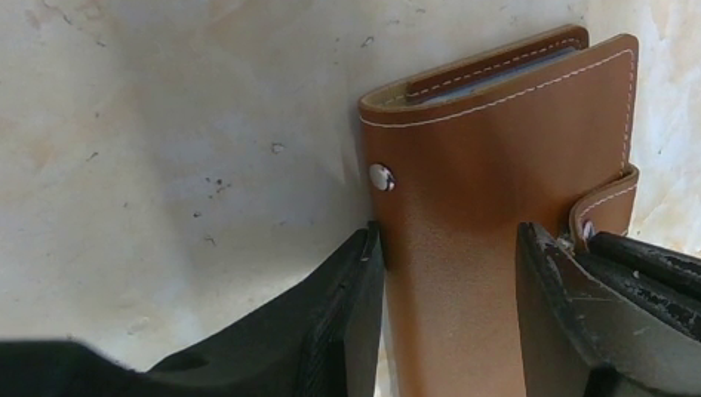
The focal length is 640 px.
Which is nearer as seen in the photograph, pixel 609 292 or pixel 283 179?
pixel 609 292

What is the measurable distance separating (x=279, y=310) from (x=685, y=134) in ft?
0.57

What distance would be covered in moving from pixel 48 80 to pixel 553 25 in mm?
115

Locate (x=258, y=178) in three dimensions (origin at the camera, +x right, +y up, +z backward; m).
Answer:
(-0.018, 0.004, -0.134)

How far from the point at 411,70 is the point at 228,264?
0.06m

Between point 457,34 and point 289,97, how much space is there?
43 millimetres

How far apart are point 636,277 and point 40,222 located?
12.1 centimetres

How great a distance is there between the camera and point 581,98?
149 millimetres

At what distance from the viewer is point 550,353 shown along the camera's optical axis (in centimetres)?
9.1

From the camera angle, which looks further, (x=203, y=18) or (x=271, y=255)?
(x=271, y=255)

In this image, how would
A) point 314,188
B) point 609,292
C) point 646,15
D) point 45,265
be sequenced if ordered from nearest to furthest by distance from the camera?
point 609,292, point 45,265, point 314,188, point 646,15

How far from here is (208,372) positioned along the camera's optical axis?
71 millimetres

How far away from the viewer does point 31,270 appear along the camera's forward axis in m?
0.12

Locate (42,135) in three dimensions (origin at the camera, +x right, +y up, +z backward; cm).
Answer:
(-5.0, 1.1, -11.2)

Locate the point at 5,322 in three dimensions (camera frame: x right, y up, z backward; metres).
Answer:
(-0.059, -0.021, -0.122)

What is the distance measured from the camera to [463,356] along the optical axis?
0.17 metres

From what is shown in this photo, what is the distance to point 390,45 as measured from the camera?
5.39 inches

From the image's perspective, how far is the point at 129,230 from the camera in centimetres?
12.6

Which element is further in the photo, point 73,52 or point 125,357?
point 125,357

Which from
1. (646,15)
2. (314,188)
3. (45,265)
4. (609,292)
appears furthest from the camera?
(646,15)

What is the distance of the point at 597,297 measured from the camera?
3.72 inches

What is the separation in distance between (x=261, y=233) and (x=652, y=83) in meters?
0.13

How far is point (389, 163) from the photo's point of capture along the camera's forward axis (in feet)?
0.45
